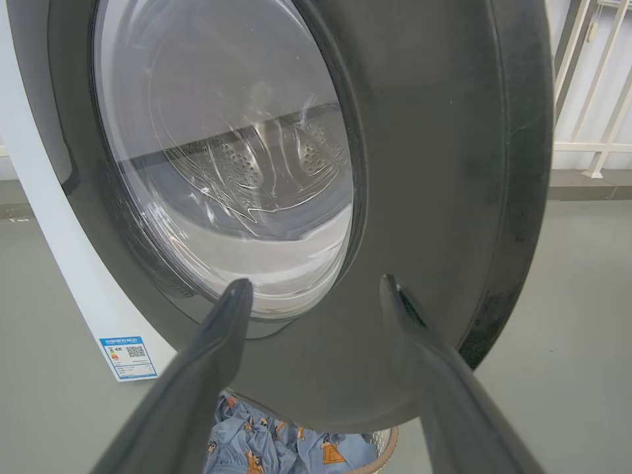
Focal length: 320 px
In the comparison between the spot at <19, 195> and the spot at <56, 280>, the closer to the camera is the spot at <56, 280>.
Between the spot at <582, 54> and the spot at <511, 376>, the one that lies farther from the camera is the spot at <582, 54>.
When the spot at <457, 384> and the spot at <569, 247> are compared by distance to the camera, the closer is the spot at <457, 384>.
The range from the camera to the spot at <41, 300> is 30.5in.
